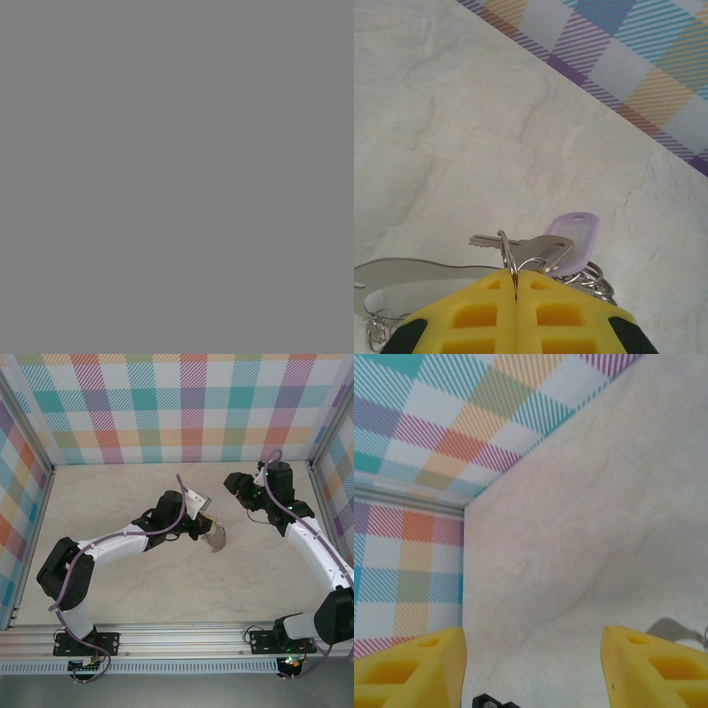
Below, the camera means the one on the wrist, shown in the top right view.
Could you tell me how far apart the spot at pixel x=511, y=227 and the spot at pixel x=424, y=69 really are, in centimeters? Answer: about 25.5 centimeters
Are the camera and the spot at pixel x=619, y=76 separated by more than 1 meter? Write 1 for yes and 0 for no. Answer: 0
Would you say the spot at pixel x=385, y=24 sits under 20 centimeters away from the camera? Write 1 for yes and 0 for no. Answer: 0
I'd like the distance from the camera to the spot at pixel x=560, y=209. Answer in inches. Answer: about 13.6 inches
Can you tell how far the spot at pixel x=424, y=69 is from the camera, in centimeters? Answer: about 39.3 centimeters
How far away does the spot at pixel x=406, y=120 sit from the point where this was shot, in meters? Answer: about 0.331 meters
